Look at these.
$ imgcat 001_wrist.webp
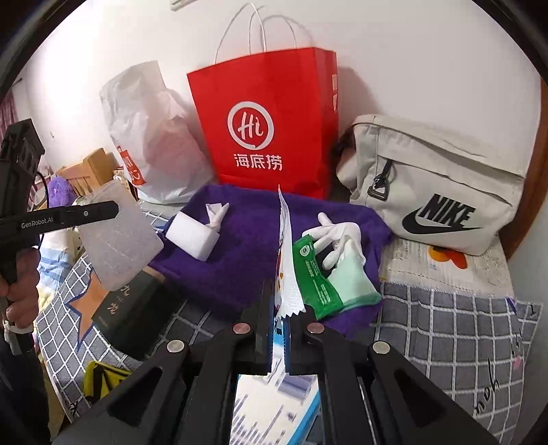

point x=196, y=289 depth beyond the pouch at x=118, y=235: 64mm
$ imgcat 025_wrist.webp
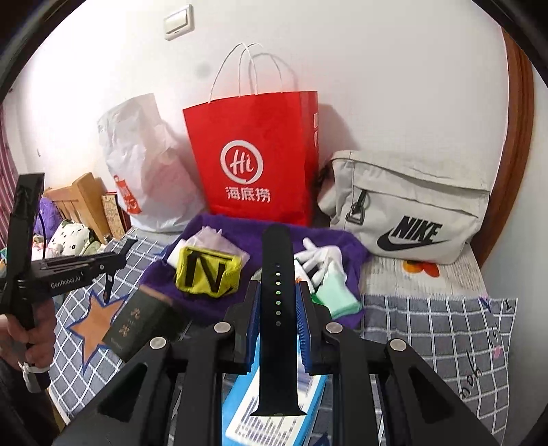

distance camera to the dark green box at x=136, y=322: 221mm
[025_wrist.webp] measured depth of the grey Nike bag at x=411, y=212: 298mm
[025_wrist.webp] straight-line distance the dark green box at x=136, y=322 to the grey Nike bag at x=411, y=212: 447mm
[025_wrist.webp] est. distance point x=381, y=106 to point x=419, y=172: 156mm
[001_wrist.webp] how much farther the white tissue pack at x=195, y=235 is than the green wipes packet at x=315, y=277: 41mm
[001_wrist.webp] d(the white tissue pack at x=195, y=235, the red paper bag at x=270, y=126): 200mm
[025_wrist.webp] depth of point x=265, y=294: 113mm
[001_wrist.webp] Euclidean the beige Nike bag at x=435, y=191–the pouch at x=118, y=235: 401mm
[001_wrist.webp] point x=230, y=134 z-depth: 328mm
